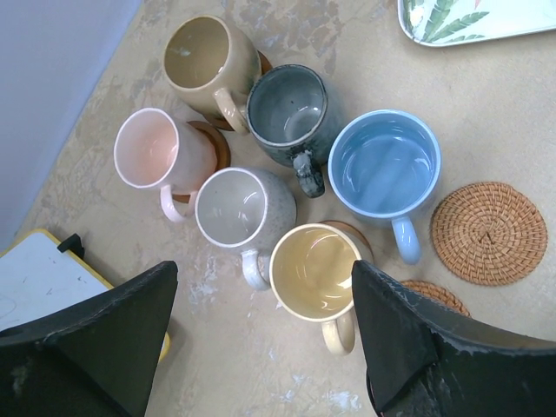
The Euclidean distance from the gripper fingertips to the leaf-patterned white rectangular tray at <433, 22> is 35.5cm.
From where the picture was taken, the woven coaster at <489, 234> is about 32.2cm away.
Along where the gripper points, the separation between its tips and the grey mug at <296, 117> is 26.1cm.
